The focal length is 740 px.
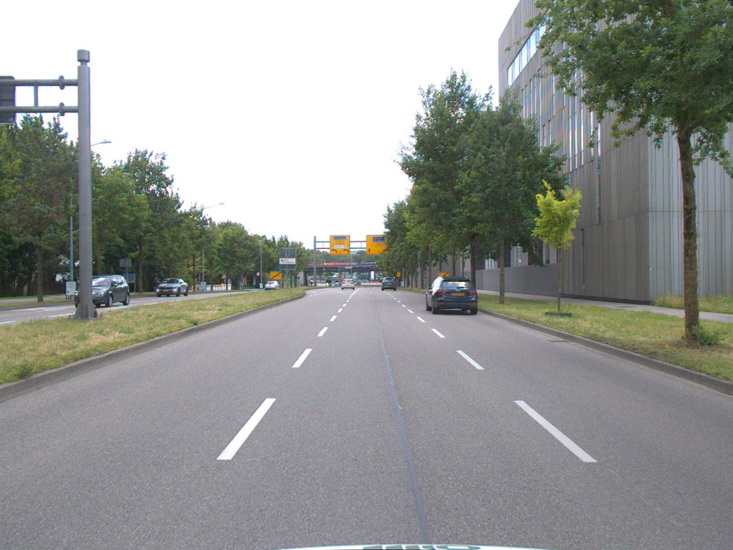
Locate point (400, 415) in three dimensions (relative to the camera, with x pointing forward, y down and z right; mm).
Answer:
(8037, 1447, 371)

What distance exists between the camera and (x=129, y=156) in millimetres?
63873

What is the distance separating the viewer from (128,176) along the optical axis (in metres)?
54.0

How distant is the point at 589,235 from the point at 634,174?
7.79m

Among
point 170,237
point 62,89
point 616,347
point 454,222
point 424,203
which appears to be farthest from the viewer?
point 170,237

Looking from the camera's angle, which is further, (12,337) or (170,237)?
(170,237)

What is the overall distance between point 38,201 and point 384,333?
1328 inches

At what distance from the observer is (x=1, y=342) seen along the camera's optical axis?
44.0 ft

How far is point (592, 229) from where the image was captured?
42626 mm

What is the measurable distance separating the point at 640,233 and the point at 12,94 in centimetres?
2733

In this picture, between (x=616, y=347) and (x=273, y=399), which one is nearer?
(x=273, y=399)

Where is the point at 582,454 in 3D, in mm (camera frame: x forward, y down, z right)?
(6264, 1460, 1836)

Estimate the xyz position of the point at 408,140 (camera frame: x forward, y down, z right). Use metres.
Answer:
(42.08, -7.27, 2.39)

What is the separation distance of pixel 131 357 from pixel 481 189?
23.4 metres

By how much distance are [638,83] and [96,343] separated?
34.5 ft

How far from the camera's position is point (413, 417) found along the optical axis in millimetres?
7753

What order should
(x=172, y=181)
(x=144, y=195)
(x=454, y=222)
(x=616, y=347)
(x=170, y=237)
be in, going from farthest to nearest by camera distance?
(x=170, y=237) > (x=172, y=181) > (x=144, y=195) > (x=454, y=222) > (x=616, y=347)

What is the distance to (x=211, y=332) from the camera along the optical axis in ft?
60.5

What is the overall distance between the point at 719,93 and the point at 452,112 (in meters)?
33.4

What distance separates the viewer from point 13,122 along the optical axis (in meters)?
20.7

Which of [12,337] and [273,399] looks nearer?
[273,399]

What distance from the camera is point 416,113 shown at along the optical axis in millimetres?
41586

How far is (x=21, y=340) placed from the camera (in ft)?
45.0
